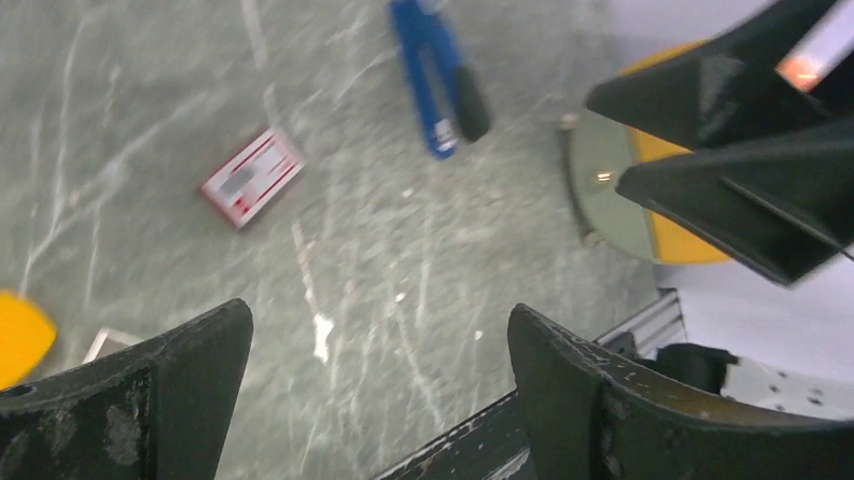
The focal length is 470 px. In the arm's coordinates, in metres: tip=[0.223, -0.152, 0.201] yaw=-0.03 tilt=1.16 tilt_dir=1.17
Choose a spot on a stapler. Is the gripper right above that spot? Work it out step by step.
Stapler: at (438, 73)
Where the gripper would land: (194, 307)
Error right in the picture ≈ 0.184 m
Error up in the picture ≈ 0.212 m
Picture right, in the arm's axes = (cos(yaw), sin(yaw)) = (cos(-0.03), sin(-0.03)) = (1.000, -0.030)
Picture up, in the arm's axes = (-sin(yaw), cos(yaw)) = (0.030, 1.000)
Move = error right · picture right + error up · picture up = 0.184 · (1.000, -0.030) + 0.212 · (0.030, 1.000) = (0.190, 0.206) m
New position = tip + move = (0.223, -0.152) + (0.190, 0.206) = (0.413, 0.054) m
Length of the move = √(0.190² + 0.206²) = 0.280 m
Lined up (within 0.02 m)? 0.280 ≥ 0.02, so no
